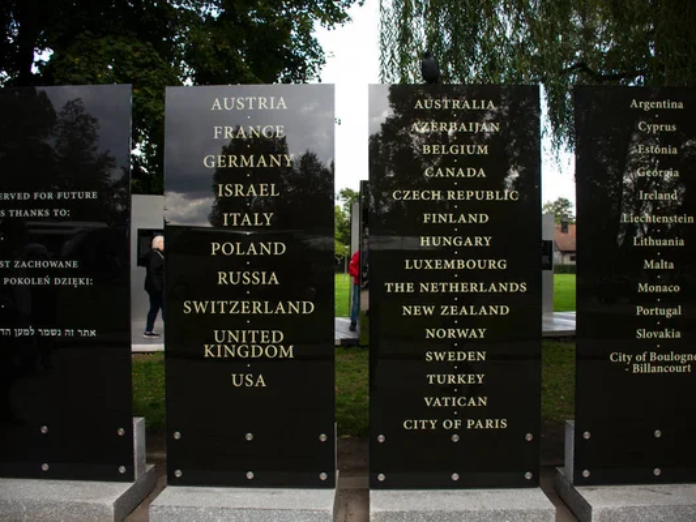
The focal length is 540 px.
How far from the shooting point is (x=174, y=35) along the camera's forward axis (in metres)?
12.9

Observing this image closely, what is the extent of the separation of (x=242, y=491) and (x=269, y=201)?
1.78 metres

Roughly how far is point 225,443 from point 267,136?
6.34ft

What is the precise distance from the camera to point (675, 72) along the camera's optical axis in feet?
17.9

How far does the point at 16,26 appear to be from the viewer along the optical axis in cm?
1184

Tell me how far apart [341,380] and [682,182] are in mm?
4876

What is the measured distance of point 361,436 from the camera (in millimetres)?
4956

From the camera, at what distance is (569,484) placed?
3.40 metres

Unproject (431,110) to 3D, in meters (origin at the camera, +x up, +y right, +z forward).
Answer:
(0.94, 0.52, 3.37)

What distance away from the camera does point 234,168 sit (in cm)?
339

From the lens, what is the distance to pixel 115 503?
323cm

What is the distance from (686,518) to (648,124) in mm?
2364

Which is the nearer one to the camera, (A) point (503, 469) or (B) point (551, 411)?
(A) point (503, 469)

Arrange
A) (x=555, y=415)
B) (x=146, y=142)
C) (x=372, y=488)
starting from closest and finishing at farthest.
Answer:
(x=372, y=488) → (x=555, y=415) → (x=146, y=142)

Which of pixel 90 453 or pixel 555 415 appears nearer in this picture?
pixel 90 453

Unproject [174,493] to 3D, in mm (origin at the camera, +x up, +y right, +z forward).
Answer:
(-1392, -1036, 3234)

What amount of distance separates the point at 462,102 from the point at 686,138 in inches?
56.4

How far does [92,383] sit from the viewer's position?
11.5ft

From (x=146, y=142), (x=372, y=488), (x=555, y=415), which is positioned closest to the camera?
(x=372, y=488)

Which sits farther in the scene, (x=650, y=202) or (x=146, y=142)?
(x=146, y=142)

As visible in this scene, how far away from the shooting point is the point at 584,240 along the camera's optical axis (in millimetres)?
3350

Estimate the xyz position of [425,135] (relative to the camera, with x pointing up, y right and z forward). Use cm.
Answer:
(79, 48, 337)

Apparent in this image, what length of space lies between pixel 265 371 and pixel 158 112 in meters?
8.69
